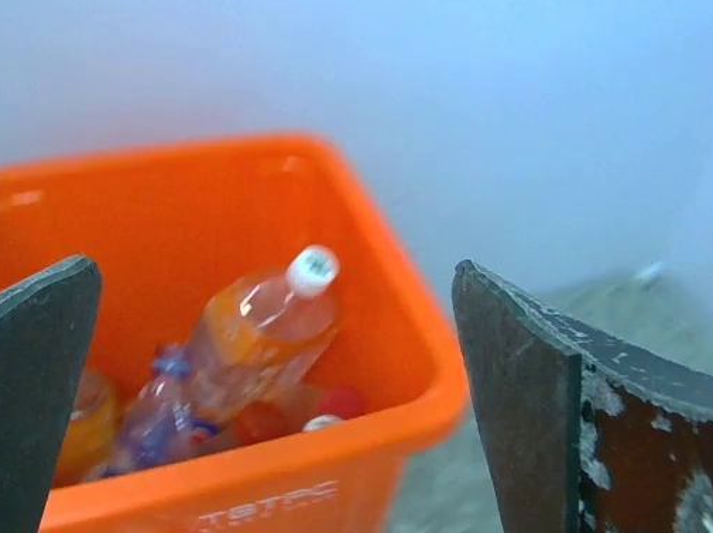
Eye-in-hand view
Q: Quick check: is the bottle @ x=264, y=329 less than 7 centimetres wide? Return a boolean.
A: false
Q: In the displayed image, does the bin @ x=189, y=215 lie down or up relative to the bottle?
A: up
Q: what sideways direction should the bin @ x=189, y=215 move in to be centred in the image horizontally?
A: right
